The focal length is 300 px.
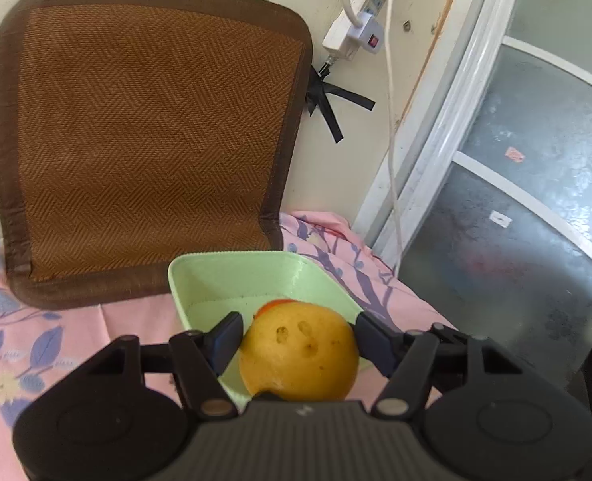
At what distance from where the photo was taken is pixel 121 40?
20.0 centimetres

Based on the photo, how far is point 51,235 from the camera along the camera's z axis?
255 mm

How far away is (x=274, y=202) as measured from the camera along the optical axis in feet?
1.46

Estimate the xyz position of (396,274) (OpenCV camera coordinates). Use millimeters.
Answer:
(206, 69, 584)

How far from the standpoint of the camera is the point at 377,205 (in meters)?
0.61

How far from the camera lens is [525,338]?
40.2 centimetres

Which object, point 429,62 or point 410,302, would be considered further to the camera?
point 429,62

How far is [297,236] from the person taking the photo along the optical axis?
0.48 metres

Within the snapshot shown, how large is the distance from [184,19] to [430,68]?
19.09 inches

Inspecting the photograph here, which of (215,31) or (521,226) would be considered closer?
(215,31)

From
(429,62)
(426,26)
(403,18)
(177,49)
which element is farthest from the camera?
(429,62)

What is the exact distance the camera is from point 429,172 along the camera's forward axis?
0.53 m

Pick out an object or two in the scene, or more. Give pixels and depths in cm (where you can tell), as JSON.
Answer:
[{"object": "light green tray", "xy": [233, 278], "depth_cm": 32.1}, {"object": "power strip", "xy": [339, 36], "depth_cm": 32.1}, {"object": "yellow-orange fruit", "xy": [297, 362]}, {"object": "glass door", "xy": [517, 214]}, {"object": "brown woven mat", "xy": [145, 142], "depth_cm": 28.1}]

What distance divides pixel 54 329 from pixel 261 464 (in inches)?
10.48

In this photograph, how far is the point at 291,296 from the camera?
1.173 feet

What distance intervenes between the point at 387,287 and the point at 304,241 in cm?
14.7

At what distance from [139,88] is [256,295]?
0.27 metres

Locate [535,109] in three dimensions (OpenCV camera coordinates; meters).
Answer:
(0.424, -0.239, 0.361)
